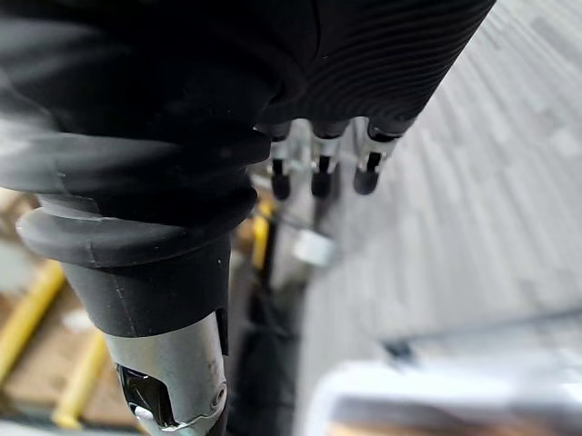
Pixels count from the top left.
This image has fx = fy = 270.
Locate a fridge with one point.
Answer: No fridge in view, so I can't say.
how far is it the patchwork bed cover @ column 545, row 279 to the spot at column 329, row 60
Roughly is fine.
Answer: I can't spot any patchwork bed cover.
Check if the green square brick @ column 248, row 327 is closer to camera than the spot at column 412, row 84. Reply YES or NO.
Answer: I'd need a view that shows the green square brick, and this one doesn't.
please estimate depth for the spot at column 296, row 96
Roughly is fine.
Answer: 7 centimetres.
